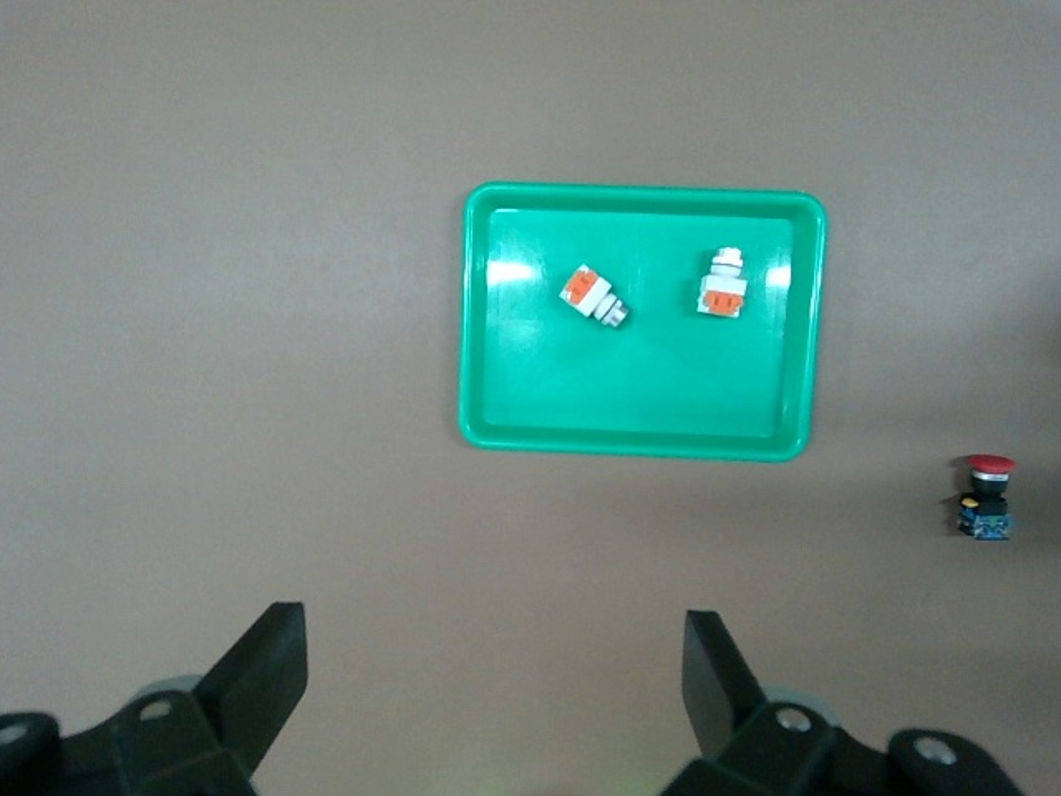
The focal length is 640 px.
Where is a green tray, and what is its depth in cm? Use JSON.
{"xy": [680, 382], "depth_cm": 63.9}
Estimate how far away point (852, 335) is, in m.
0.63
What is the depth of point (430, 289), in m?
0.64
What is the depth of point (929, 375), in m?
0.63
